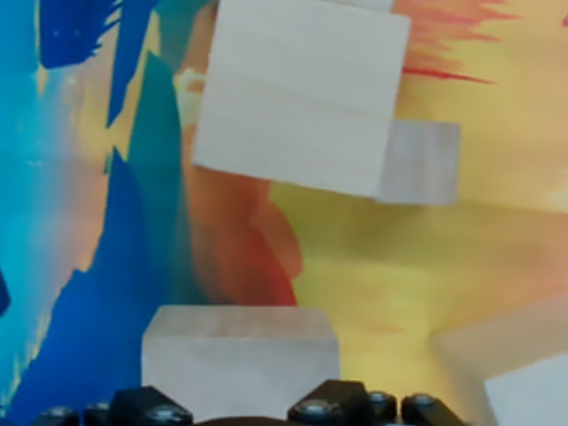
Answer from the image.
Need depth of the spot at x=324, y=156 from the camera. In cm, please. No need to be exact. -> 27 cm.
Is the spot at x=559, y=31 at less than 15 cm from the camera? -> No.
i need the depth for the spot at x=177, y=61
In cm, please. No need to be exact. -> 32 cm.
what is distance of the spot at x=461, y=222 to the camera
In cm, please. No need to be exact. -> 34 cm.
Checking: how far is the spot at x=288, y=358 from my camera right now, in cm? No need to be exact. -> 24 cm.
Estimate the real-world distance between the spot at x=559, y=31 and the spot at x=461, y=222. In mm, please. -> 83 mm.
